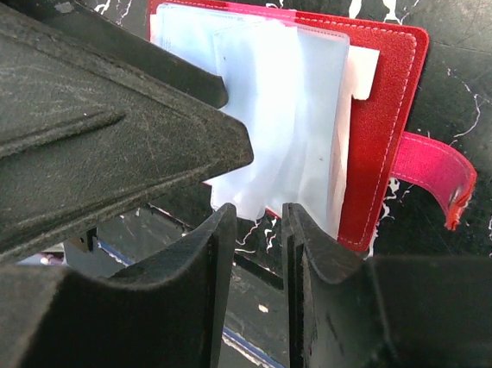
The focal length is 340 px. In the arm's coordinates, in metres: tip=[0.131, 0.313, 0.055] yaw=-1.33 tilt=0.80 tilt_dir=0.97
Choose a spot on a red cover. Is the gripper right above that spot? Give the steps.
Red cover: pixel (378, 118)
Going straight down, the gripper lands at: (291, 190)
Offset right in the image: about 0.037 m
Offset up in the image: about 0.039 m
Image right, in the arm's axes = (cos(yaw), sin(yaw)) = (cos(-1.33), sin(-1.33)) = (0.238, -0.971)
Image up, in the arm's axes = (-sin(yaw), cos(yaw)) = (0.971, 0.238)
Move = offset right * image right + offset up * image up = 0.037 * (0.238, -0.971) + 0.039 * (0.971, 0.238) = (0.047, -0.027) m
New position = tip + move = (0.131, 0.313) + (0.047, -0.027) = (0.178, 0.286) m
Length of the move = sqrt(0.047^2 + (-0.027)^2) = 0.054 m
Lined up (within 0.02 m)? 0.054 >= 0.02, so no
